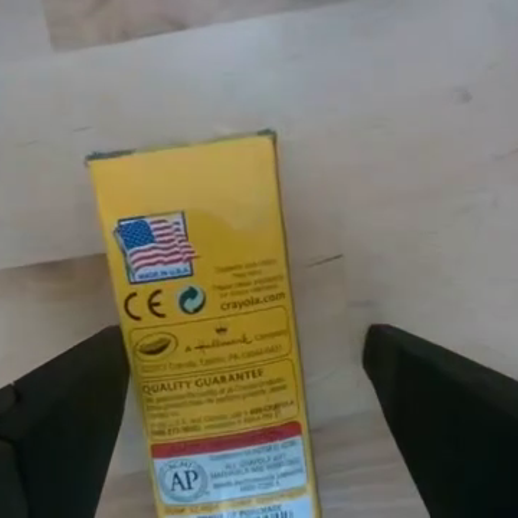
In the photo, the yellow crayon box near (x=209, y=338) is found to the left of the gripper.
